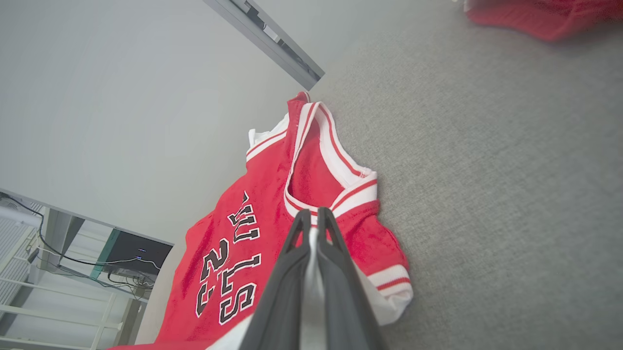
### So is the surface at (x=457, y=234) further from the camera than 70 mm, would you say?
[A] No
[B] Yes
[B] Yes

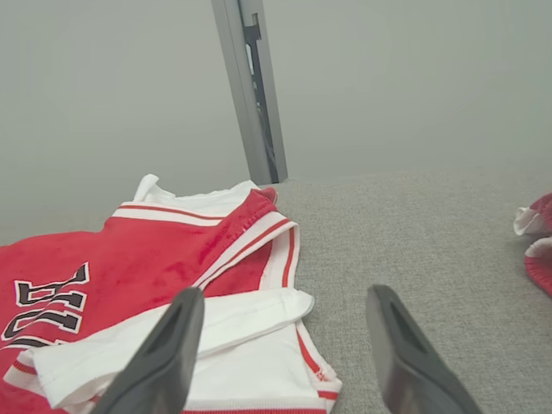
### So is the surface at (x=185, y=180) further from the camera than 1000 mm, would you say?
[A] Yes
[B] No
[B] No

